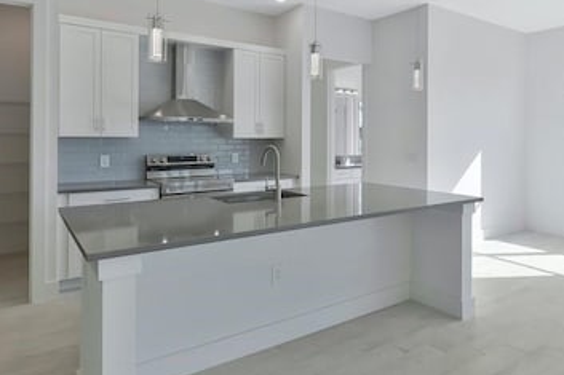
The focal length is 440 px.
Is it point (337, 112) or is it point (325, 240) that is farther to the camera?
point (337, 112)

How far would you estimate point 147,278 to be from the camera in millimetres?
2554

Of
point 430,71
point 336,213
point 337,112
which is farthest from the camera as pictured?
point 337,112

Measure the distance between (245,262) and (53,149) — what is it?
212cm

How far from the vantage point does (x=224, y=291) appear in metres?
2.79

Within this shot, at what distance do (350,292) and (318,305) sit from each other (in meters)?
0.29

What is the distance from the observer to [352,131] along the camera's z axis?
8.08m

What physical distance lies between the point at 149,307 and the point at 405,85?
3.84 metres

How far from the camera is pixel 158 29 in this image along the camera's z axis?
2.41 metres

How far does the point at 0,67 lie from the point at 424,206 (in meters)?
4.93

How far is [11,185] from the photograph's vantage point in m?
5.49

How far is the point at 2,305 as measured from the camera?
13.0ft

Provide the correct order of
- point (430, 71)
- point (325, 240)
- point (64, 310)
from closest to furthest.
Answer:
1. point (325, 240)
2. point (64, 310)
3. point (430, 71)

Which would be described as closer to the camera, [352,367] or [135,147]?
[352,367]

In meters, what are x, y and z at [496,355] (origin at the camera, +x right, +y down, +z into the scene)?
(1.33, 1.02, 2.70)

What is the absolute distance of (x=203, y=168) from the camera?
16.7 feet

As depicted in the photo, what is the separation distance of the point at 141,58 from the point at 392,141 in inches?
118

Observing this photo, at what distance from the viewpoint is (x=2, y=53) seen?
17.2 ft

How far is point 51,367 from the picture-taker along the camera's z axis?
292 cm

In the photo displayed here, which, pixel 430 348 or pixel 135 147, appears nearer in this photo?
pixel 430 348

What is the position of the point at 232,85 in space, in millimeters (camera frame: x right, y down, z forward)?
(-527, -1161, 4988)

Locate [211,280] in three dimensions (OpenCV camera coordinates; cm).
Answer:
(-38, 52, 274)

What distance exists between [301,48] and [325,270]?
9.43 ft
